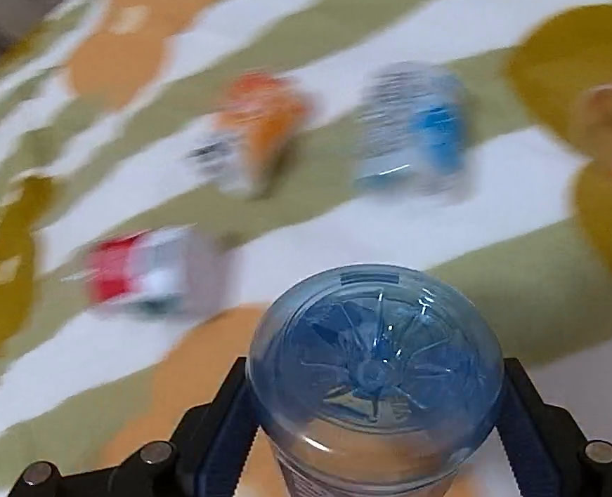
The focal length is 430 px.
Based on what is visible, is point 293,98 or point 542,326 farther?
point 293,98

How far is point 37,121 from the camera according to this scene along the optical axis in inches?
20.83

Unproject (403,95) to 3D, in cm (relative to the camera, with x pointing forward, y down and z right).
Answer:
(22.5, -8.5, 5.2)

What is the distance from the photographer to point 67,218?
43.2cm

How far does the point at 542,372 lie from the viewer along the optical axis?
0.18 meters

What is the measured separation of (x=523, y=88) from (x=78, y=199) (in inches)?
17.39

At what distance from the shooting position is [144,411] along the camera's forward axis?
0.29 metres

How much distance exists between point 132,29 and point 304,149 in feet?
1.10

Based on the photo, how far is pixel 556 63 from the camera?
0.24 meters

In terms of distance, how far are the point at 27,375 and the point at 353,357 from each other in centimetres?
43.7

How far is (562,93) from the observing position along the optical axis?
228mm

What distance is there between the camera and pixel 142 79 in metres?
0.44

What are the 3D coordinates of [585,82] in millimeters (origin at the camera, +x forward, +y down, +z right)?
(220, -109, 175)

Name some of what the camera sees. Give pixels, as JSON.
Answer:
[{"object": "clear blue-labelled cup", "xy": [374, 375]}]

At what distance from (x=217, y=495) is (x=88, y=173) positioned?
45.0cm

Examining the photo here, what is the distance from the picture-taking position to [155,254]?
10.99 inches

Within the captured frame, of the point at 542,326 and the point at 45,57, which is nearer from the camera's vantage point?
the point at 542,326

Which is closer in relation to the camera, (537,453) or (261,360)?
(537,453)
